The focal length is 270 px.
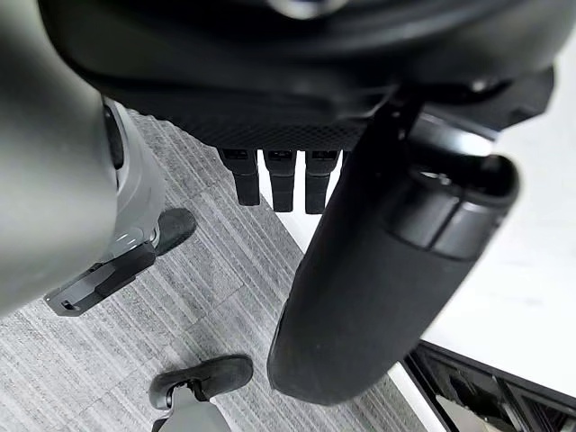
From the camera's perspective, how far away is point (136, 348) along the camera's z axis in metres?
0.516

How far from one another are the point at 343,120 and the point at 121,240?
19.4 centimetres

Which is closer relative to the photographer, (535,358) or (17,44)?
(17,44)

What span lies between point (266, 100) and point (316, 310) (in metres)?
0.043

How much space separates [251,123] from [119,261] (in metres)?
0.212

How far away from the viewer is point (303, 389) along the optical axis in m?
0.073

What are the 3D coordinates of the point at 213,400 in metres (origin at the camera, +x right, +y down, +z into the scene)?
(-0.180, 0.352, 0.549)

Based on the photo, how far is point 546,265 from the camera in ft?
0.608

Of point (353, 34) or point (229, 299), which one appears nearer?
point (353, 34)

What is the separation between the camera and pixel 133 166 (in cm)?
16.2

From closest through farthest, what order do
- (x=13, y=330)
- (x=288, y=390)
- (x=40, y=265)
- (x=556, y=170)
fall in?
(x=288, y=390) → (x=40, y=265) → (x=556, y=170) → (x=13, y=330)

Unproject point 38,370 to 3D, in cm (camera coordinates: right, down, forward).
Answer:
(-47.1, 25.4, 47.0)

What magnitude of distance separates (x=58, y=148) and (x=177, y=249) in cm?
48.6

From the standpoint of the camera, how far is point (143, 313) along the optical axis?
0.523m

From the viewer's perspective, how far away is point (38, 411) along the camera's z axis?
46.4 centimetres

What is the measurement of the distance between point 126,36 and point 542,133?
18.4 centimetres

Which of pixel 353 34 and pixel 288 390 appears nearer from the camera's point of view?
pixel 353 34

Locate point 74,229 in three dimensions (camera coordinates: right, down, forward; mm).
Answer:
(-93, 0, 110)

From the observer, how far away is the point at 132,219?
0.185 meters

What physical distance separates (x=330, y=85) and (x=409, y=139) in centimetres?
1.7

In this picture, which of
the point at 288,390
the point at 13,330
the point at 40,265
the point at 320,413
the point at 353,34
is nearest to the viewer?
the point at 353,34

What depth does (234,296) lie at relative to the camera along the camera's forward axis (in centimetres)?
57.1

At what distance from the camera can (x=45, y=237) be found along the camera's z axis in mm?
96
